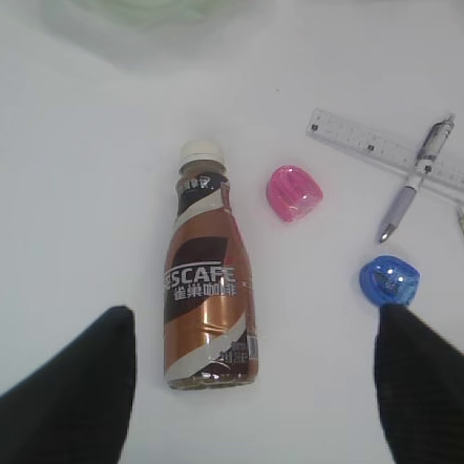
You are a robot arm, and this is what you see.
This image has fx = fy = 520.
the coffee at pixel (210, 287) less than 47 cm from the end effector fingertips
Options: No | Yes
Yes

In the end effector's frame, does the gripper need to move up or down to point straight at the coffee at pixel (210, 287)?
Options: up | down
down

